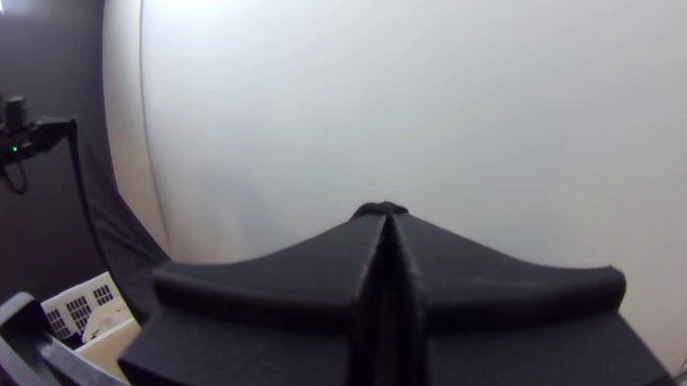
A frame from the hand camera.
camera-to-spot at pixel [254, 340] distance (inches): 1.6
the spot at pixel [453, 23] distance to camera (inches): 20.3
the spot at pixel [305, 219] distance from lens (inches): 33.2
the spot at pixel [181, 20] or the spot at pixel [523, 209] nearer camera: spot at pixel [523, 209]
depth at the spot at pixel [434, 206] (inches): 25.8
